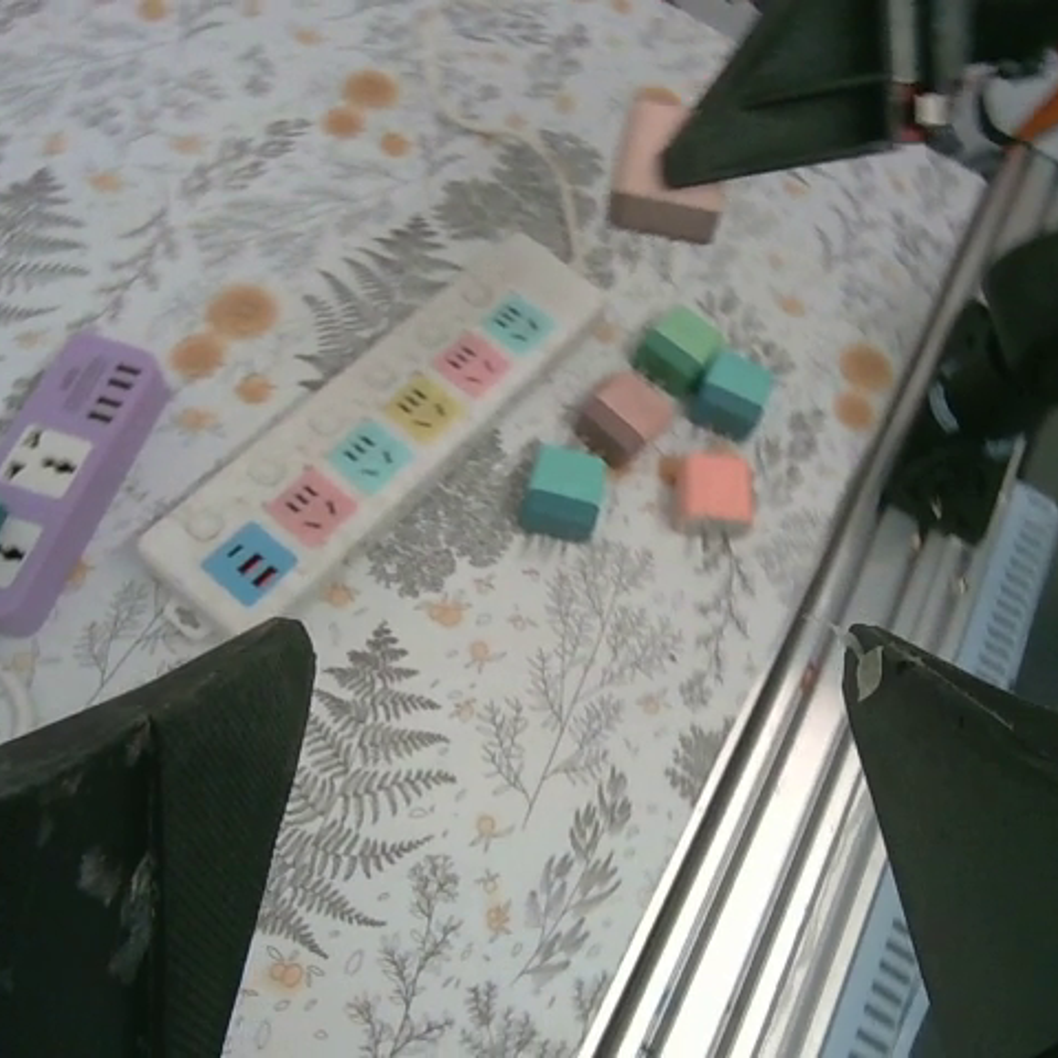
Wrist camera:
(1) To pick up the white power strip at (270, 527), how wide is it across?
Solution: 3.2 inches
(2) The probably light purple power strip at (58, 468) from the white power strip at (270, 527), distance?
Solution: 4.3 inches
